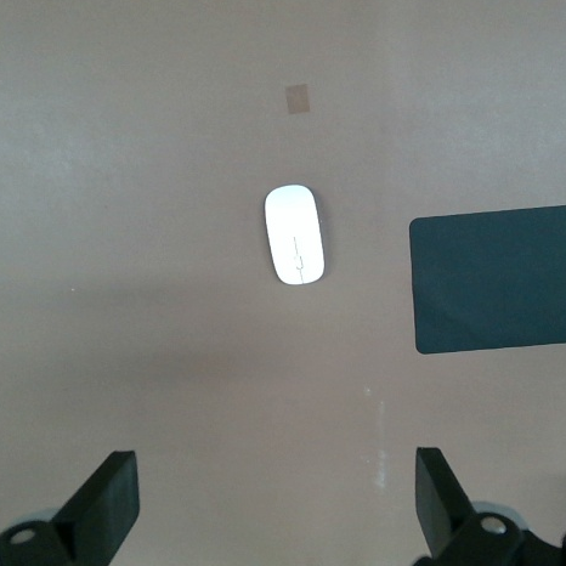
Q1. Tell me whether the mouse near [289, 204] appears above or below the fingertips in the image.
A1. above

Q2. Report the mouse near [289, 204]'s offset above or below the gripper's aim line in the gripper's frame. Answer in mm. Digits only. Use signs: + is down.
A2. -114

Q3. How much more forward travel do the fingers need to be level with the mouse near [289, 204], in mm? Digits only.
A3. 375

